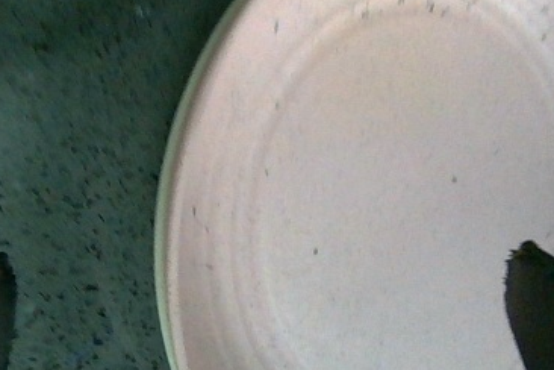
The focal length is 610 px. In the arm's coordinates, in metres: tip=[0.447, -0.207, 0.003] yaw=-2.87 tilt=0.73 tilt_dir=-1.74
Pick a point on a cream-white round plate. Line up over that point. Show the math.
Cream-white round plate: at (168, 225)
Spot straight below the gripper: (153, 249)
Offset right in the image ~ 0.004 m
Offset up in the image ~ 0.006 m
Image right, in the arm's axes = (cos(yaw), sin(yaw)) = (cos(-2.87), sin(-2.87)) = (-0.963, -0.268)
Image up, in the arm's axes = (-sin(yaw), cos(yaw)) = (0.268, -0.963)
Move = offset right * image right + offset up * image up = 0.004 * (-0.963, -0.268) + 0.006 * (0.268, -0.963) = (-0.002, -0.007) m
New position = tip + move = (0.447, -0.207) + (-0.002, -0.007) = (0.445, -0.214) m
Distance to move = sqrt((-0.002)**2 + (-0.007)**2) = 0.007 m
Lined up to begin with (within 0.02 m)? 0.007 < 0.02, so yes
